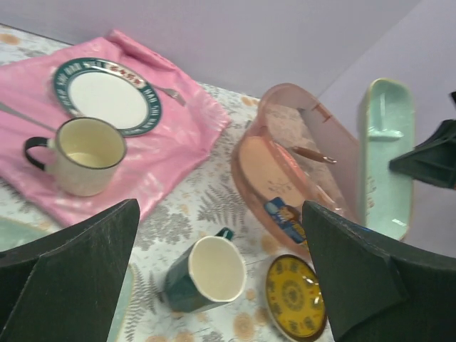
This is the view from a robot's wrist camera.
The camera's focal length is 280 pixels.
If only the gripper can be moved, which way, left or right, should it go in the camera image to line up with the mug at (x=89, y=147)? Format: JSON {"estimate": "left"}
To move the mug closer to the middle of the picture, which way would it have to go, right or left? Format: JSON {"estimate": "right"}
